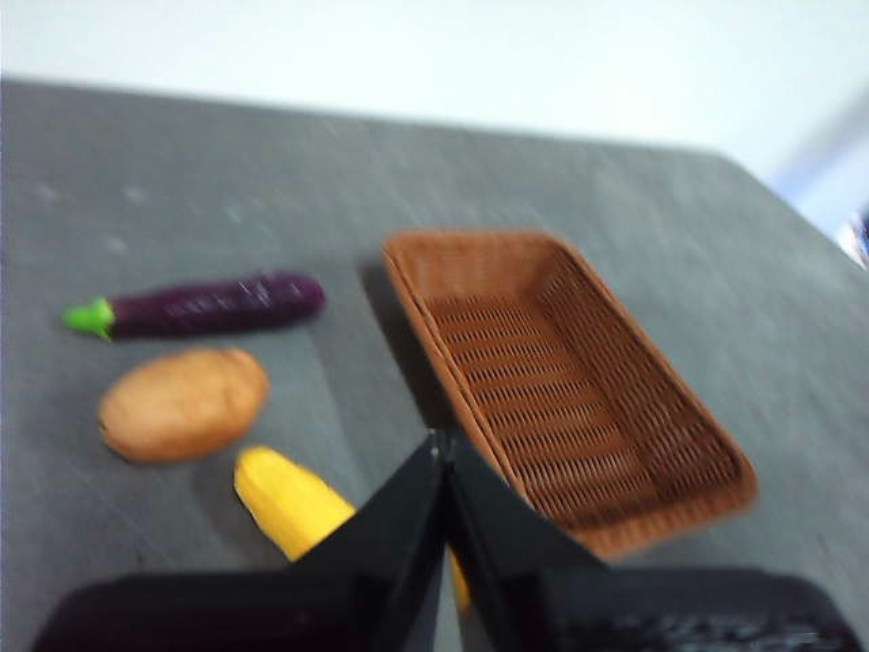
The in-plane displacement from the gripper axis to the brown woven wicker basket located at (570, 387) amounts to 11 cm right and 16 cm down.
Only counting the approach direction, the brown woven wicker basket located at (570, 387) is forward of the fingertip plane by 36 cm.
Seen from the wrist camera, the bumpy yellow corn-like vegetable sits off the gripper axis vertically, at 13 cm down.
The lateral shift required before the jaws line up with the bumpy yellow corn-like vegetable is 8 cm left.
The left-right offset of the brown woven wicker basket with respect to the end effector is 11 cm right.
